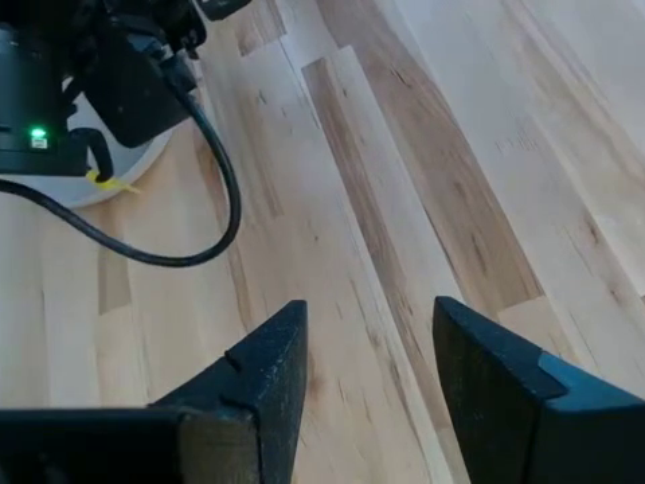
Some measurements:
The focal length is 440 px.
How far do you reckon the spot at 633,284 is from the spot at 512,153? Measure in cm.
10.4
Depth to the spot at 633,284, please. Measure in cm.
23.8
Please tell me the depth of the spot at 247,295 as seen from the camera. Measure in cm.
30.7
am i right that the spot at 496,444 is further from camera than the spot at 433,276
Nope
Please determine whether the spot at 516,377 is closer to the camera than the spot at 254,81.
Yep
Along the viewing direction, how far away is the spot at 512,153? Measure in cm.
28.0
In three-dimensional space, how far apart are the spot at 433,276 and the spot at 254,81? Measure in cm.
21.9
